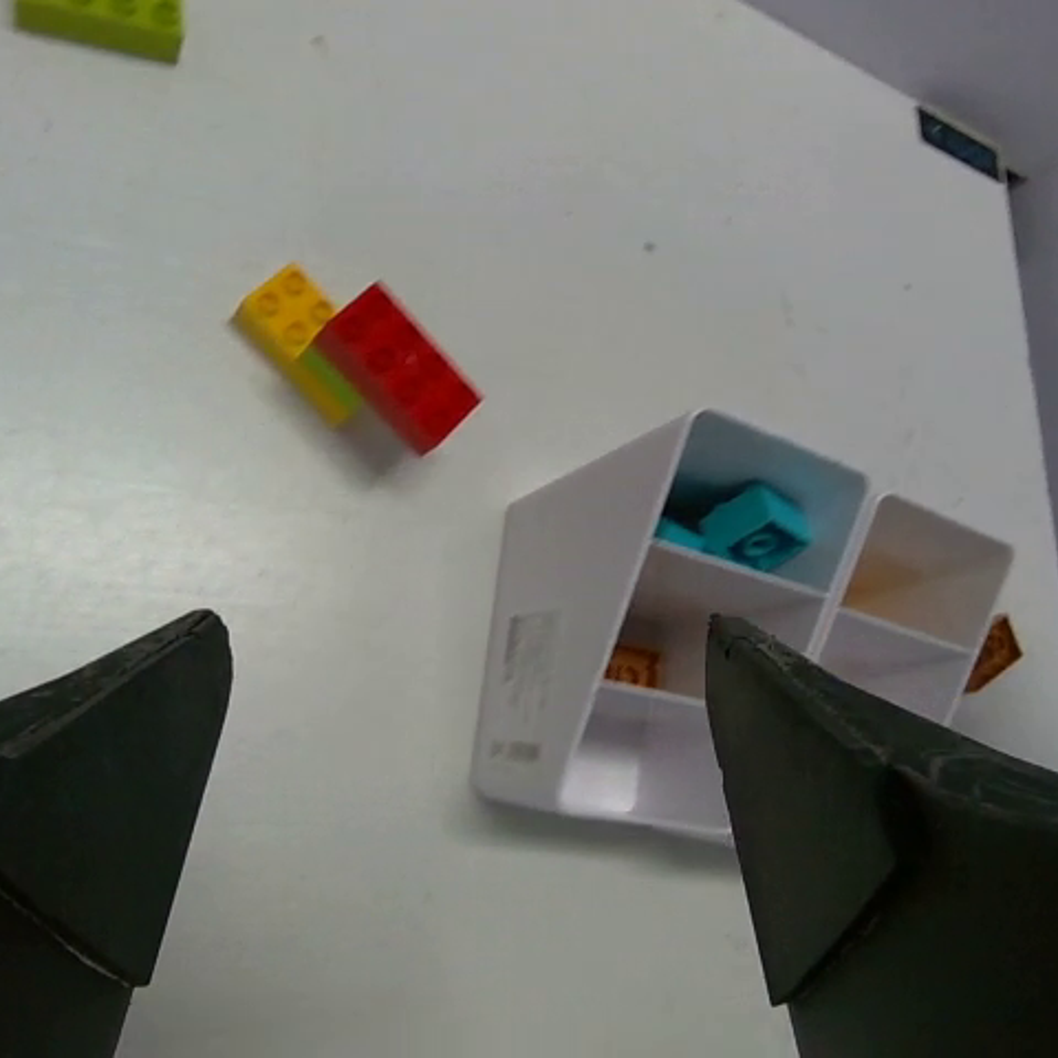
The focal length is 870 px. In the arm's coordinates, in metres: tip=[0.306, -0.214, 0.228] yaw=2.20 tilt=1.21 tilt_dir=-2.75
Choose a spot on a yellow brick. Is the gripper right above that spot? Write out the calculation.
Yellow brick: at (283, 314)
Where the gripper would land: (186, 704)
Gap right in the picture ~ 0.019 m
Gap up in the picture ~ 0.160 m
Picture right, in the arm's axes = (cos(yaw), sin(yaw)) = (cos(2.20), sin(2.20)) = (-0.589, 0.808)
Picture up, in the arm's axes = (-sin(yaw), cos(yaw)) = (-0.808, -0.589)
Move = gap right * picture right + gap up * picture up = 0.019 * (-0.589, 0.808) + 0.160 * (-0.808, -0.589) = (-0.140, -0.079) m
New position = tip + move = (0.306, -0.214) + (-0.140, -0.079) = (0.166, -0.293) m
Distance to move = sqrt((-0.140)**2 + (-0.079)**2) = 0.161 m
Lined up (within 0.02 m)? 0.161 >= 0.02, so no
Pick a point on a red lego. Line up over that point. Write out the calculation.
Red lego: at (375, 347)
Where the gripper would land: (186, 704)
Gap right in the picture ~ 0.045 m
Gap up in the picture ~ 0.134 m
Picture right, in the arm's axes = (cos(yaw), sin(yaw)) = (cos(2.20), sin(2.20)) = (-0.589, 0.808)
Picture up, in the arm's axes = (-sin(yaw), cos(yaw)) = (-0.808, -0.589)
Move = gap right * picture right + gap up * picture up = 0.045 * (-0.589, 0.808) + 0.134 * (-0.808, -0.589) = (-0.135, -0.043) m
New position = tip + move = (0.306, -0.214) + (-0.135, -0.043) = (0.171, -0.257) m
Distance to move = sqrt((-0.135)**2 + (-0.043)**2) = 0.142 m
Lined up already (within 0.02 m)? 0.142 >= 0.02, so no
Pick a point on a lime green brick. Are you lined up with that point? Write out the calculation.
Lime green brick: at (150, 38)
Where the gripper would land: (186, 704)
Gap right in the picture ~ -0.046 m
Gap up in the picture ~ 0.273 m
Picture right, in the arm's axes = (cos(yaw), sin(yaw)) = (cos(2.20), sin(2.20)) = (-0.589, 0.808)
Picture up, in the arm's axes = (-sin(yaw), cos(yaw)) = (-0.808, -0.589)
Move = gap right * picture right + gap up * picture up = -0.046 * (-0.589, 0.808) + 0.273 * (-0.808, -0.589) = (-0.193, -0.198) m
New position = tip + move = (0.306, -0.214) + (-0.193, -0.198) = (0.113, -0.412) m
Distance to move = sqrt((-0.193)**2 + (-0.198)**2) = 0.277 m
Lined up (within 0.02 m)? 0.277 >= 0.02, so no
